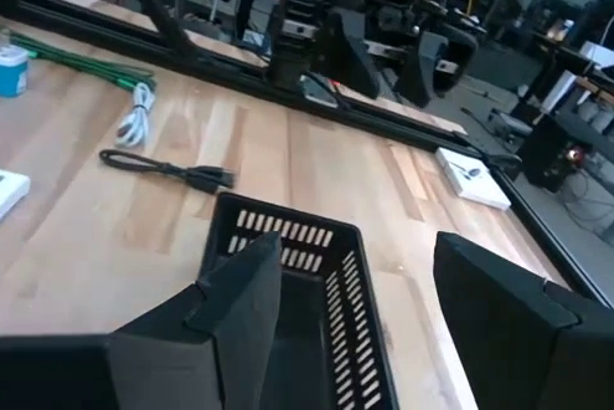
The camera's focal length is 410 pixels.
the slotted black bin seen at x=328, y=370 L/R of the gripper ... left
jaw tips to the slotted black bin forward along the gripper's pointing direction ... 110mm
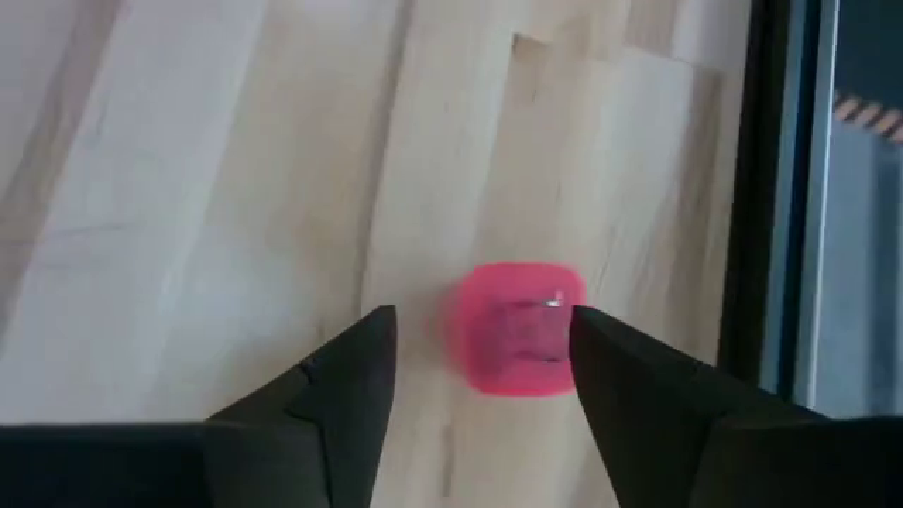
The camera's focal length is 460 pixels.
jaw tips to the small pink cube forward along the gripper's pointing direction ... 30mm
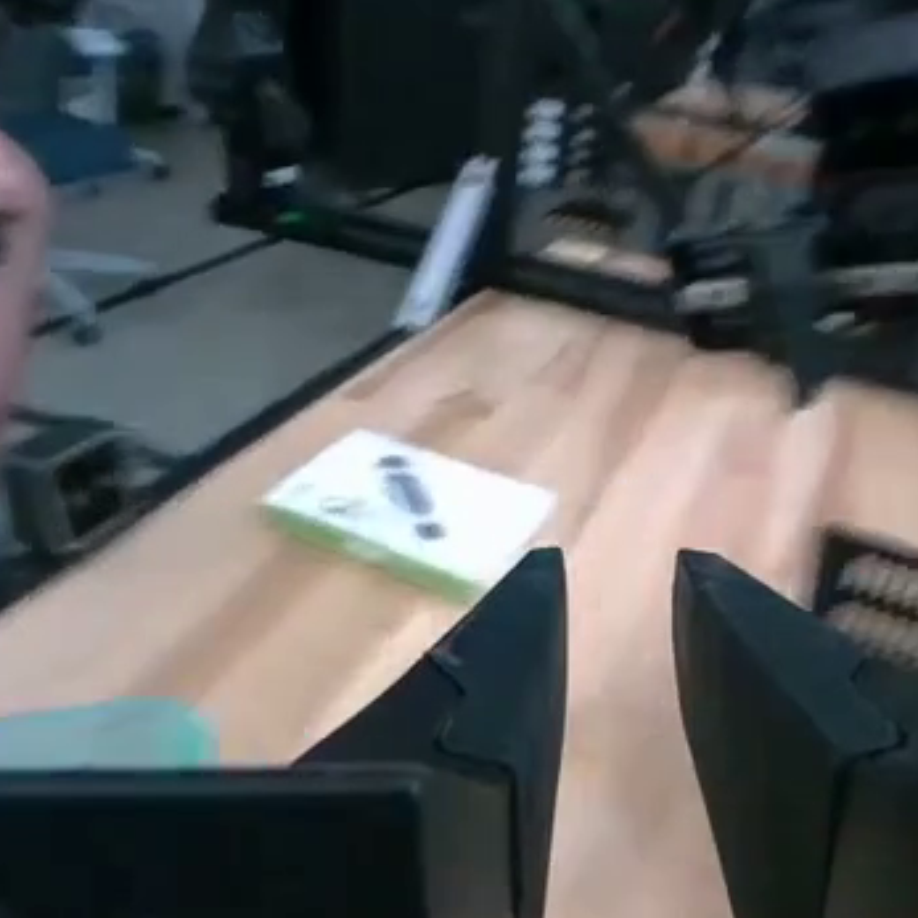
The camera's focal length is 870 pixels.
jaw tips to the white-and-green cardboard card-reader box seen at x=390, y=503 forward along the gripper's pointing direction ... 283mm
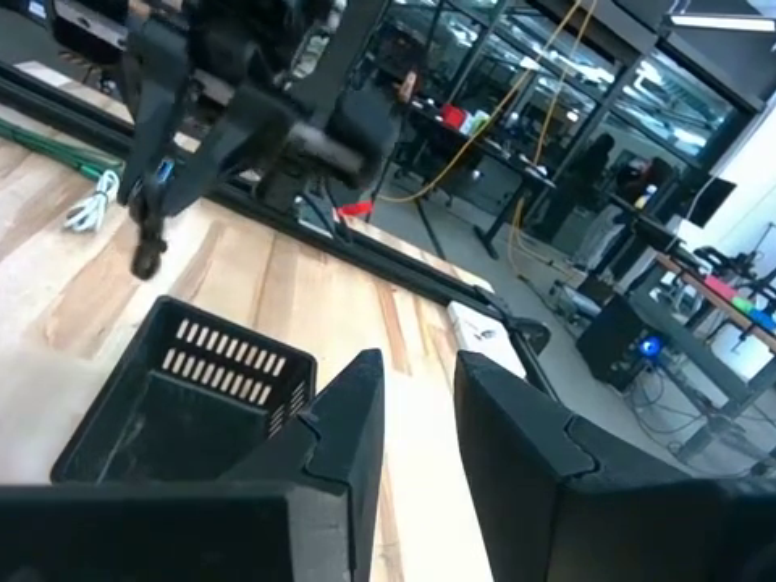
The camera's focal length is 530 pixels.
jaw tips to the basket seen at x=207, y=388 forward along the gripper's pointing direction ... 213mm
